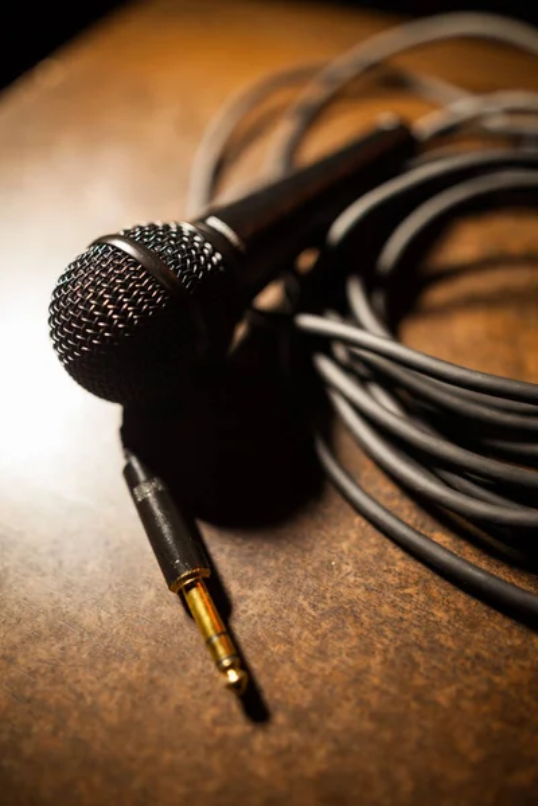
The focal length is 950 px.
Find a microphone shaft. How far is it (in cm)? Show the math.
Position in the image: (304, 204)
Endpoints: (226, 255), (409, 132)
Span in pixels = √((409 − 226)² + (255 − 132)²) = 220 px
True span ≈ 7.6 cm
Depth = focal length × true span ÷ span in pixels = 950 × 7.6 ÷ 220 = 32.8 cm
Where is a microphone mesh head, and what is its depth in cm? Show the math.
Position in the image: (137, 313)
Endpoints: (67, 371), (215, 250)
Span in pixels = √((215 − 67)² + (371 − 250)²) = 191 px
True span ≈ 5.3 cm
Depth = focal length × true span ÷ span in pixels = 950 × 5.3 ÷ 191 = 26.4 cm
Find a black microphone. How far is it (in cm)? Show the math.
Position in the image: (199, 274)
Endpoints: (65, 366), (409, 132)
Span in pixels = √((409 − 65)² + (366 − 132)²) = 416 px
True span ≈ 12.1 cm
Depth = focal length × true span ÷ span in pixels = 950 × 12.1 ÷ 416 = 27.6 cm
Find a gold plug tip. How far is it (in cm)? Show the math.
Position in the image: (215, 634)
Endpoints: (190, 578), (242, 693)
Span in pixels = √((242 − 190)² + (693 − 578)²) = 126 px
True span ≈ 3.3 cm
Depth = focal length × true span ÷ span in pixels = 950 × 3.3 ÷ 126 = 24.9 cm
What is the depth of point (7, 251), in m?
0.377
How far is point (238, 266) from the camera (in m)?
0.295
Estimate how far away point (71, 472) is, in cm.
30.5
